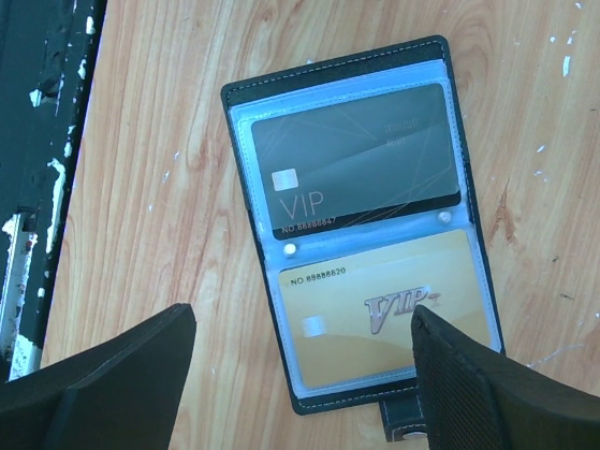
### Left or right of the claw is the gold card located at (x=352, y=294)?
right

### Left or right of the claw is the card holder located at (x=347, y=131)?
right

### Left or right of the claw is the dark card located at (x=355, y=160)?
right

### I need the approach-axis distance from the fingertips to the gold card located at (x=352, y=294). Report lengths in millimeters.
38

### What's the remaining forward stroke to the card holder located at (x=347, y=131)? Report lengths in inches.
4

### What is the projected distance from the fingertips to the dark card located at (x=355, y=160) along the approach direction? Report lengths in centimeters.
8

